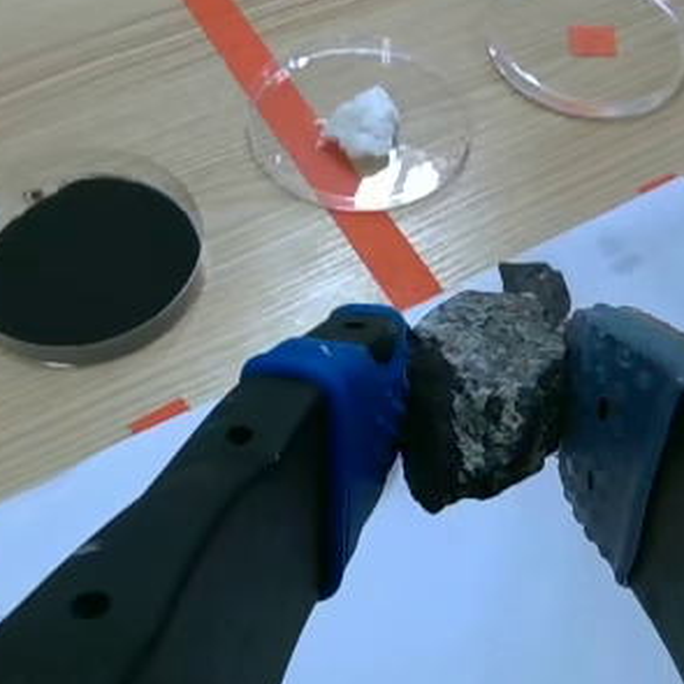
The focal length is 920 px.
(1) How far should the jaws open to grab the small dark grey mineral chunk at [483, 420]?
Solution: 24 mm.
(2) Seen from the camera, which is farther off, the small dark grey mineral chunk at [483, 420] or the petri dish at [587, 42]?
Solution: The petri dish.
